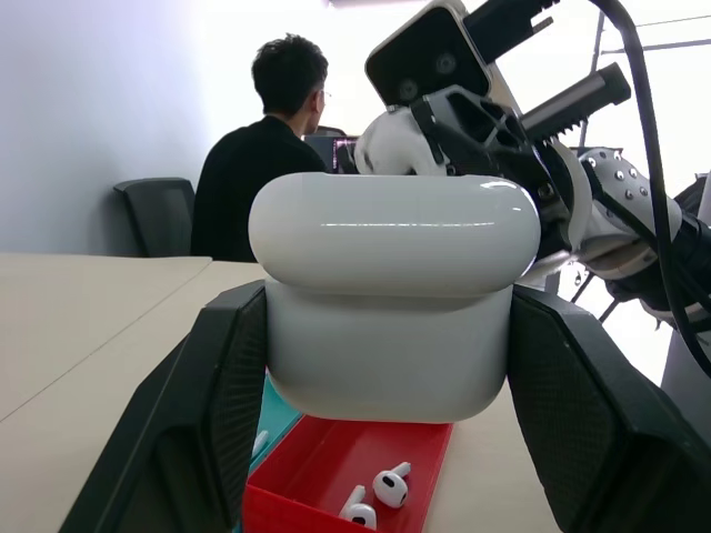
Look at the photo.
the point at 420,441 depth estimate	32.4 cm.
the point at 283,91 depth estimate	100.7 cm.
the point at 562,353 depth estimate	7.1 cm.
the point at 232,462 depth estimate	7.0 cm.
the point at 458,398 depth estimate	8.7 cm.
